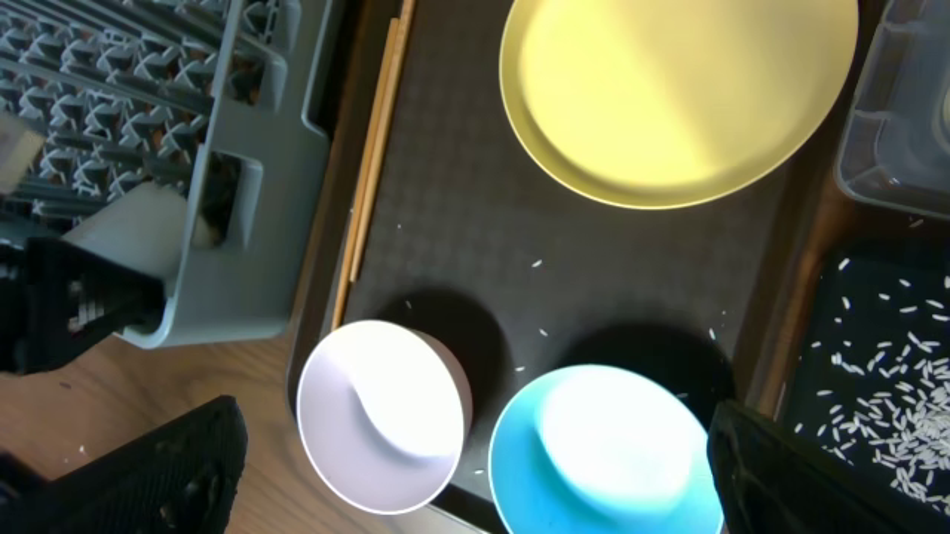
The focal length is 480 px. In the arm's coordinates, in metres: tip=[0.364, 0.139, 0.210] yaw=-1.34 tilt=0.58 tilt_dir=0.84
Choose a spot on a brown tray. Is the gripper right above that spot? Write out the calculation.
Brown tray: pixel (477, 217)
Going straight down, the gripper lands at: (595, 336)
Gap right in the picture ≈ -0.078 m
Gap up in the picture ≈ 0.077 m
Picture right, in the arm's axes = (cos(yaw), sin(yaw)) = (cos(-1.34), sin(-1.34)) = (0.229, -0.973)
Picture up, in the arm's axes = (-sin(yaw), cos(yaw)) = (0.973, 0.229)
Move = gap right × picture right + gap up × picture up = -0.078 × (0.229, -0.973) + 0.077 × (0.973, 0.229) = (0.057, 0.094) m
New position = tip + move = (0.364, 0.139) + (0.057, 0.094) = (0.421, 0.233) m
Length of the move = √(0.057² + 0.094²) = 0.110 m
Lined up (within 0.02 m)? 0.110 ≥ 0.02, so no
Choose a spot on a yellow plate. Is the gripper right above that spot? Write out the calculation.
Yellow plate: pixel (668, 94)
Going straight down, the gripper lands at: (595, 336)
Gap right in the picture ≈ 0.042 m
Gap up in the picture ≈ 0.145 m
Picture right, in the arm's axes = (cos(yaw), sin(yaw)) = (cos(-1.34), sin(-1.34)) = (0.229, -0.973)
Picture up, in the arm's axes = (-sin(yaw), cos(yaw)) = (0.973, 0.229)
Move = gap right × picture right + gap up × picture up = 0.042 × (0.229, -0.973) + 0.145 × (0.973, 0.229) = (0.151, -0.008) m
New position = tip + move = (0.364, 0.139) + (0.151, -0.008) = (0.515, 0.131) m
Length of the move = √(0.151² + (-0.008)²) = 0.151 m
Lined up (within 0.02 m)? 0.151 ≥ 0.02, so no
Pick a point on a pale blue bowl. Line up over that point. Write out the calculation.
Pale blue bowl: pixel (542, 506)
Going straight down, the gripper lands at: (595, 336)
Gap right in the picture ≈ -0.029 m
Gap up in the picture ≈ -0.100 m
Picture right, in the arm's axes = (cos(yaw), sin(yaw)) = (cos(-1.34), sin(-1.34)) = (0.229, -0.973)
Picture up, in the arm's axes = (-sin(yaw), cos(yaw)) = (0.973, 0.229)
Move = gap right × picture right + gap up × picture up = -0.029 × (0.229, -0.973) + (-0.100) × (0.973, 0.229) = (-0.104, 0.005) m
New position = tip + move = (0.364, 0.139) + (-0.104, 0.005) = (0.260, 0.144) m
Length of the move = √((-0.104)² + 0.005²) = 0.104 m
Lined up before the move (within 0.02 m)? 0.104 ≥ 0.02, so no
